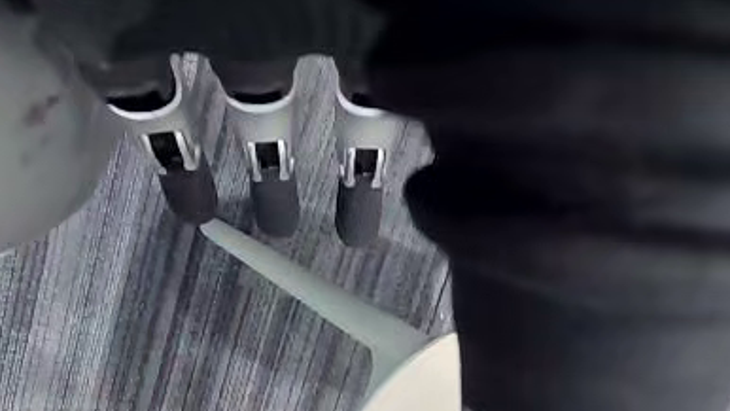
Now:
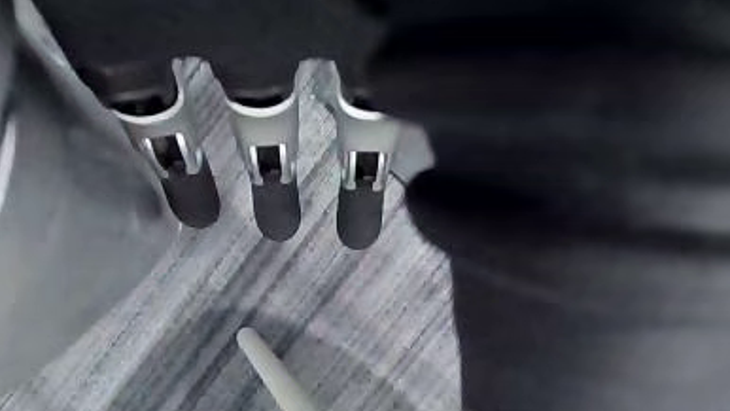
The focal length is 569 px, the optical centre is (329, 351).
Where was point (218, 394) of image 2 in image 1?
[205, 288]
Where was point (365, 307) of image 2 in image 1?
[310, 161]
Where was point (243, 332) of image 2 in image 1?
[205, 225]
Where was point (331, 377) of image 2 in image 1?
[302, 239]
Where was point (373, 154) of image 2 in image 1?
on the gripper
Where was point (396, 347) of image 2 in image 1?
hidden
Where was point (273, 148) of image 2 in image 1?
on the gripper
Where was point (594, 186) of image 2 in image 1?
on the gripper
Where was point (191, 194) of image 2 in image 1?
on the gripper
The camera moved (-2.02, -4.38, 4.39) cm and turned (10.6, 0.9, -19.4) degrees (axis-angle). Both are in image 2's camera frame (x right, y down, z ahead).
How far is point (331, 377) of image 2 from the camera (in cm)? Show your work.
Same point in image 1: (302, 239)
Lens distortion: small
With the camera's turn undone = (302, 239) rotated by (-10.6, -0.9, 19.4) degrees = (314, 340)
Disparity in y = 340 - 377 = -37 px
Pixels from centre = 340 - 351 = -11 px
Depth = (focal length * move down - pixels from centre * move ahead) / disparity = (569 * (-4.38) - (-11) * 4.39) / (-37) = (-2492.22 - (-48.29)) / (-37) = -2443.93 / (-37) = 66.1 cm
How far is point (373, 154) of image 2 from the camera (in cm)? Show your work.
Same point in image 1: it moves with the camera, so can't triangulate
Estimated depth ≈ 14.3 cm
